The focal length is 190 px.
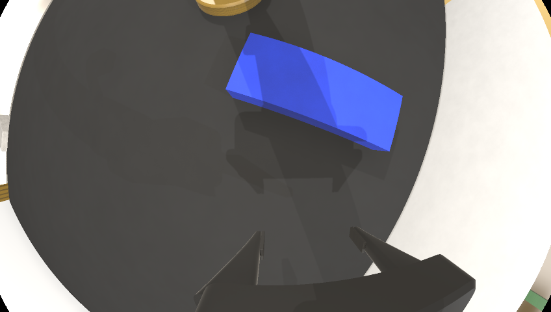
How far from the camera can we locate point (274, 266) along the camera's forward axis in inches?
7.90

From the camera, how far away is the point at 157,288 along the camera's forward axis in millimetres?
200

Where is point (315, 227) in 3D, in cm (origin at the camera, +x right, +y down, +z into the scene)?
(4.4, 7.8, 19.8)

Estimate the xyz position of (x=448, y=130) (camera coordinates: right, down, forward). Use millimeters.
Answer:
(598, -86, 469)

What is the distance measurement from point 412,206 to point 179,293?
696mm

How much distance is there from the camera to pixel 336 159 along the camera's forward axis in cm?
19.4

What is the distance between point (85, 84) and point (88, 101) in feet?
0.116

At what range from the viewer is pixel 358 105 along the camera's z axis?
15.8 cm

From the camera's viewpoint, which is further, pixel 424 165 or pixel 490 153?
pixel 424 165

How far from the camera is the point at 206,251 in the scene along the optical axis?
0.197 meters

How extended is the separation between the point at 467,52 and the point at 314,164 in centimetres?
84.1

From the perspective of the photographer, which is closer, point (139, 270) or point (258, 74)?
point (258, 74)

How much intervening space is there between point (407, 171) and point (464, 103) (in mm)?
561

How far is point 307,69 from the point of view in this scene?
15.5cm

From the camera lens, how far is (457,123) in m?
0.431

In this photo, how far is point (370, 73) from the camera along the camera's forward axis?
0.189 metres

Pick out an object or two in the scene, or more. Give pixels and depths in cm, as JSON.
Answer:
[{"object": "block", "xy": [316, 91], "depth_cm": 15.7}]

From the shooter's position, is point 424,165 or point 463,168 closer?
point 463,168
